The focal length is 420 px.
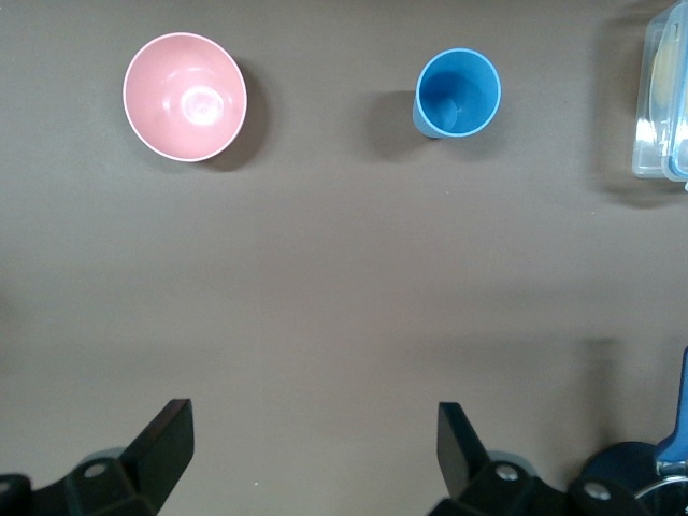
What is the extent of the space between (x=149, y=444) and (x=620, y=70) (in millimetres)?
615

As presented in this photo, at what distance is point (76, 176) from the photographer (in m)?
0.516

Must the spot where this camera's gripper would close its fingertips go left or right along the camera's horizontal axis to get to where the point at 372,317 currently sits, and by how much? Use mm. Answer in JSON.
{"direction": "right", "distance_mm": 44}

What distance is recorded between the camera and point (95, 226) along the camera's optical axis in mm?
525

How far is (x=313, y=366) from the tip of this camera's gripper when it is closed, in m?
0.398

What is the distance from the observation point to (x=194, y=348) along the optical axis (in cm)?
54.8

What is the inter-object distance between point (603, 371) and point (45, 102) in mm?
794

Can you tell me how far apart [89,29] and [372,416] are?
60.0cm

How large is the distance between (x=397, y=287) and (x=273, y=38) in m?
0.340

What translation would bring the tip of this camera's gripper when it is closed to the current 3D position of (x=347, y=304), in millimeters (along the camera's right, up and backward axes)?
(12, 1, -377)

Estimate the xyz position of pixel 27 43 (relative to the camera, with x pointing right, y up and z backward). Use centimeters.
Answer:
(-38.1, 25.8, -49.4)

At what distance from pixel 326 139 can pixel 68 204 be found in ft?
1.103

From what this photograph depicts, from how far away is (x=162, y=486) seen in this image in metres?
0.125

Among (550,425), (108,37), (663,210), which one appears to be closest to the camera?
(108,37)

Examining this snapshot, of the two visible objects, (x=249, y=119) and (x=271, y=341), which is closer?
(x=249, y=119)

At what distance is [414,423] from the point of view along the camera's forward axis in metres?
0.565

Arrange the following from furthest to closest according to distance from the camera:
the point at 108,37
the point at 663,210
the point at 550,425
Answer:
1. the point at 550,425
2. the point at 663,210
3. the point at 108,37

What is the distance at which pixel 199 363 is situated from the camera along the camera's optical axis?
551 millimetres

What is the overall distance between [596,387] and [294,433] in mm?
415

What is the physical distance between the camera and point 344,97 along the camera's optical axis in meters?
0.504

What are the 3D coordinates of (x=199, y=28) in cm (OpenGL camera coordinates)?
(-17.6, 27.6, -49.2)

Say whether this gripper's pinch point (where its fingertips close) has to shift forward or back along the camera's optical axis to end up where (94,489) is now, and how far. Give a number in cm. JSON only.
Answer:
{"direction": "back", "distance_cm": 6.6}

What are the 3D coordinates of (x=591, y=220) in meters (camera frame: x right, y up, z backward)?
(0.313, 0.049, -0.527)

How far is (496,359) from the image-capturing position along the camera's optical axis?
553 mm

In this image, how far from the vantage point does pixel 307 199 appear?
52.1 cm

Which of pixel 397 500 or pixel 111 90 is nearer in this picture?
pixel 111 90
